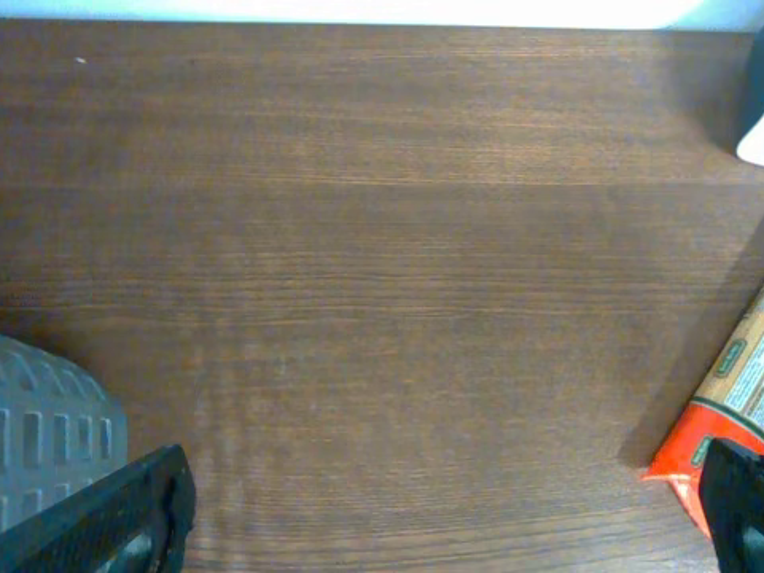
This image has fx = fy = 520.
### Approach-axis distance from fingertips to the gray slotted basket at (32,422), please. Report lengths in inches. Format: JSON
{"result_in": 4.3}

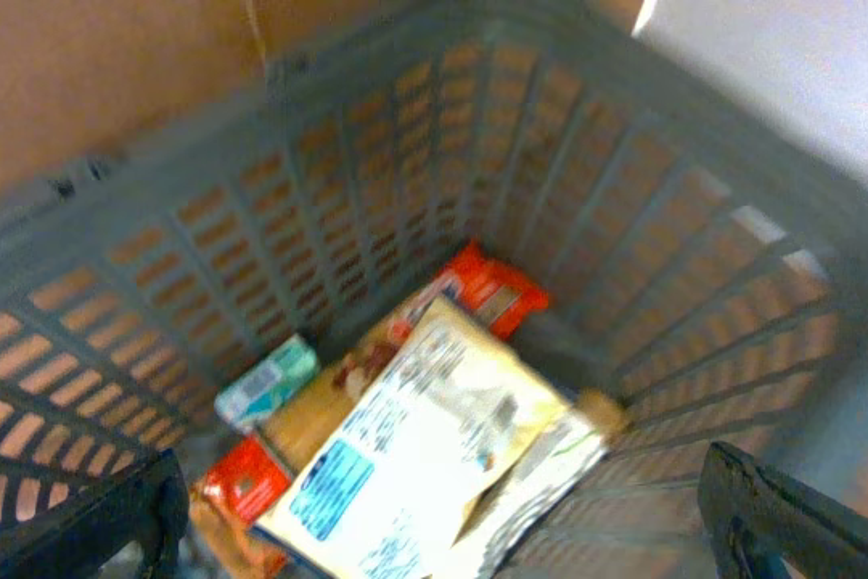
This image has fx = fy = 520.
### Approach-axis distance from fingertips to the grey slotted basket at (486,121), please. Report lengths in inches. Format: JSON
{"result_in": 12.3}

